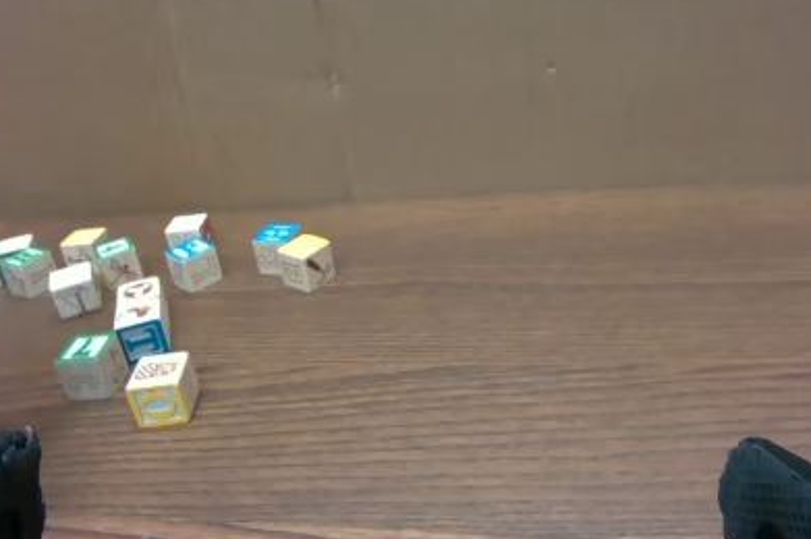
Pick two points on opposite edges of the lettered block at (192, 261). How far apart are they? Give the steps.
Real span ~ 3.9 cm
Opposite edges: (186, 241), (202, 288)
Span in pixels = sqrt((202 - 186)**2 + (288 - 241)**2) = 50 px
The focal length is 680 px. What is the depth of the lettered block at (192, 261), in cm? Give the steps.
Depth = focal length * real span / span in pixels = 680 * 3.9 / 50 = 53.0 cm
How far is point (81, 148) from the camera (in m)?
0.686
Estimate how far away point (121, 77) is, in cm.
64.2
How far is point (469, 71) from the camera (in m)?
0.584
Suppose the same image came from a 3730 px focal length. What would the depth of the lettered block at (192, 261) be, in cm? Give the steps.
Depth = focal length * real span / span in pixels = 3730 * 3.9 / 50 = 290.9 cm
